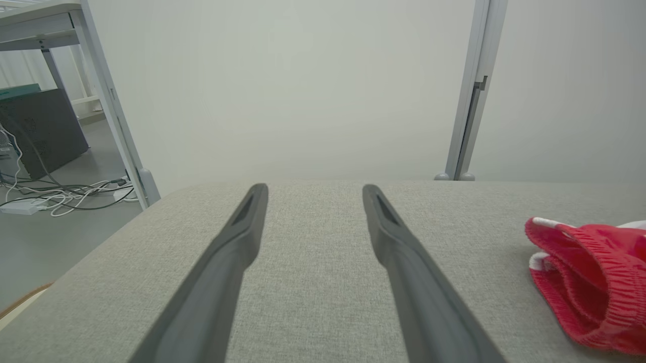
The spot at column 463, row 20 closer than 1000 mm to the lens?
Yep

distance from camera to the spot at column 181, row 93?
696 mm

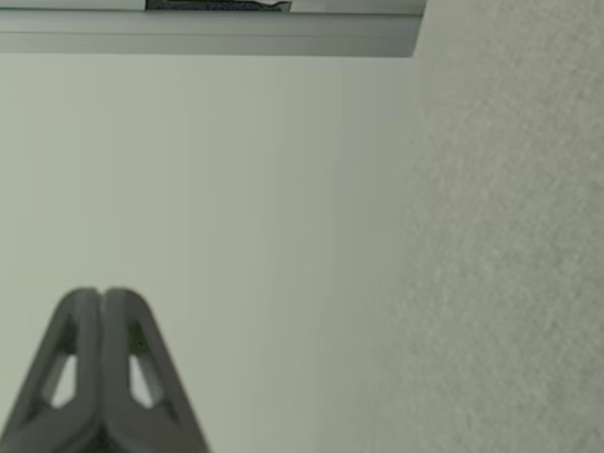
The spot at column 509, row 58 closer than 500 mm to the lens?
Yep

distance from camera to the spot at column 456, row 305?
320 mm

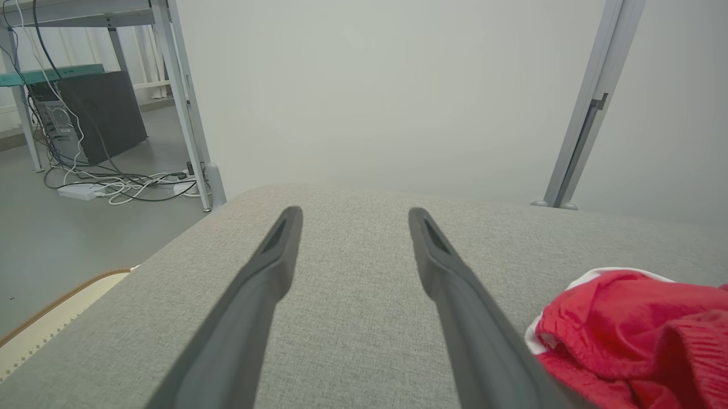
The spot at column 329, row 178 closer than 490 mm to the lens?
Nope

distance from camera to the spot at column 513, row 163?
672 mm

